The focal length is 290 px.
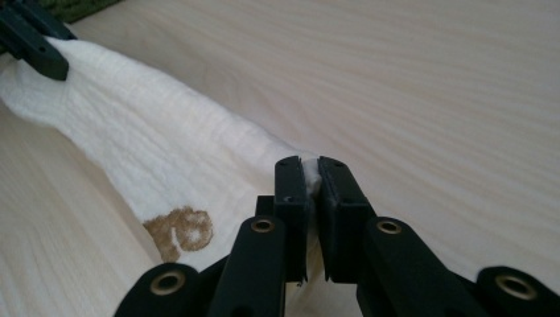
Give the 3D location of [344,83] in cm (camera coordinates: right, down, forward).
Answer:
(5.0, -5.8, 22.5)

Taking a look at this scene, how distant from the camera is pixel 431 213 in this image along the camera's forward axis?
0.155m

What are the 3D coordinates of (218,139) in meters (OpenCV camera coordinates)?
(-0.024, -0.008, 0.116)

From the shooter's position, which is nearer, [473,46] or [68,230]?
[68,230]

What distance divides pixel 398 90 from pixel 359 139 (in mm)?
57

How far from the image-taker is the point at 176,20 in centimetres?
31.6

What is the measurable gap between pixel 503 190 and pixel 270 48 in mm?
208

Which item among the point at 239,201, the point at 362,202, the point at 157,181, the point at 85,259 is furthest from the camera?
the point at 85,259

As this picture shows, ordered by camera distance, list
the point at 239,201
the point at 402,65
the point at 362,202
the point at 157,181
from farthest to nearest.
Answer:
the point at 402,65
the point at 157,181
the point at 239,201
the point at 362,202

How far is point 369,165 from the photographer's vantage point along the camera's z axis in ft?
0.581

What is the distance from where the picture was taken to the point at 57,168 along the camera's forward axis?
20.2 cm

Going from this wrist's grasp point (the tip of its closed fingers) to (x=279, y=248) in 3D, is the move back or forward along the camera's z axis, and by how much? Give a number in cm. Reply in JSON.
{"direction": "back", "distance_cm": 5.1}

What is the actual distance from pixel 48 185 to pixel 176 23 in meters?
0.209

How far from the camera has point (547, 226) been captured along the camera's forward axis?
14.4 cm

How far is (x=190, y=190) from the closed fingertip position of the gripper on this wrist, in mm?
46

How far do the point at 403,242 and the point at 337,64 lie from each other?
0.667 ft

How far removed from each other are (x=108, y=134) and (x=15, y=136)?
0.450 ft

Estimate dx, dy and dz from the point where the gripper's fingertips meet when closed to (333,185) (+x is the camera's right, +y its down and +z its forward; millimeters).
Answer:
(7, 1, -30)

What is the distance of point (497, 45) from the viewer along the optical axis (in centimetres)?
23.4

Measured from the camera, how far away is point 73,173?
0.648 ft

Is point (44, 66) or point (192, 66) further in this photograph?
point (192, 66)

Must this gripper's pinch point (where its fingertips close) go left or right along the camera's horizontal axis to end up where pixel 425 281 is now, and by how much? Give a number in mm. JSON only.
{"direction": "right", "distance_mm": 18}

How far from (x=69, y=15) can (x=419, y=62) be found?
38.0 centimetres

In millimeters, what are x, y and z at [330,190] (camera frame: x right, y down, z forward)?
(15, 9, 82)

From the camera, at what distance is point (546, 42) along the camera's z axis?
0.229 meters

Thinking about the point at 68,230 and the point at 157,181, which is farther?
the point at 68,230

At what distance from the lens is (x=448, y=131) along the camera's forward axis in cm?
18.6
